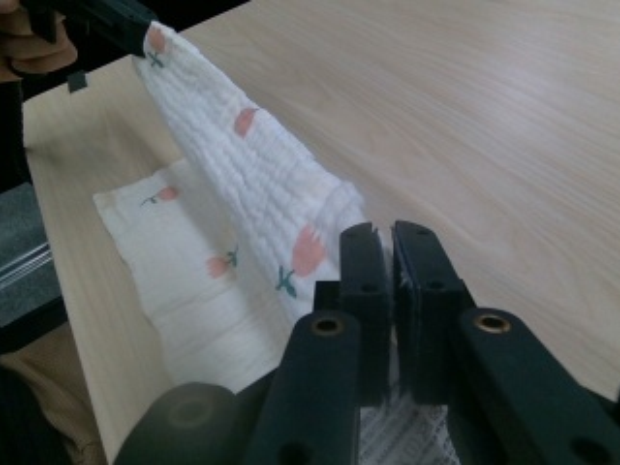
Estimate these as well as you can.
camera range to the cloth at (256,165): 184 mm
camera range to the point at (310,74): 415 mm
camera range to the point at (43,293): 1262 mm
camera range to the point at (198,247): 297 mm
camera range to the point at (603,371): 186 mm
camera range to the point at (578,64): 337 mm
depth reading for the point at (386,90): 371 mm
